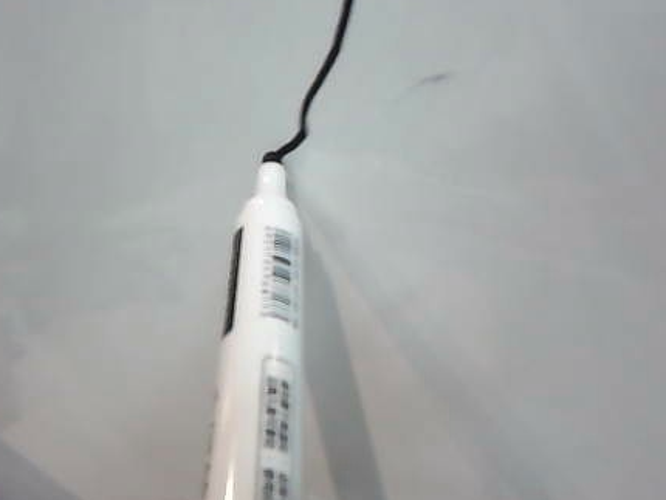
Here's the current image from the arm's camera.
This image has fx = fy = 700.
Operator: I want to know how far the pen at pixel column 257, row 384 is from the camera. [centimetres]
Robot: about 11.6 centimeters
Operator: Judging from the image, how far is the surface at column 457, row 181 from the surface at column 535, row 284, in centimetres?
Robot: about 2.6 centimeters
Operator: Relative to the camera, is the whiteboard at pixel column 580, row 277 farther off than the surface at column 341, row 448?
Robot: no
